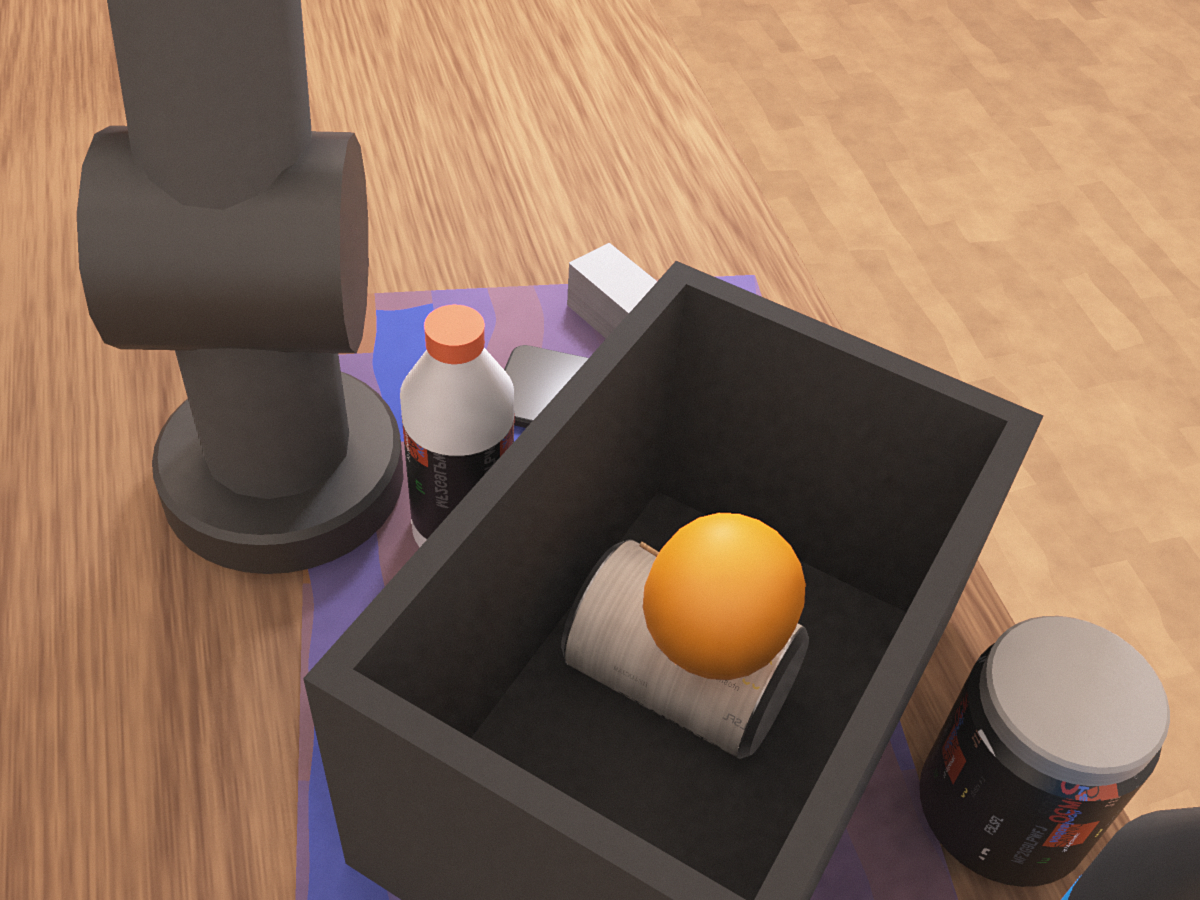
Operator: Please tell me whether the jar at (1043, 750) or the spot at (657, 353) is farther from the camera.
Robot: spot at (657, 353)
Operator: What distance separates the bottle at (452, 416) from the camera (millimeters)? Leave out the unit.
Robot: 649
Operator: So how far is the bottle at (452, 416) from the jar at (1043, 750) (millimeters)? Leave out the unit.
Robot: 321
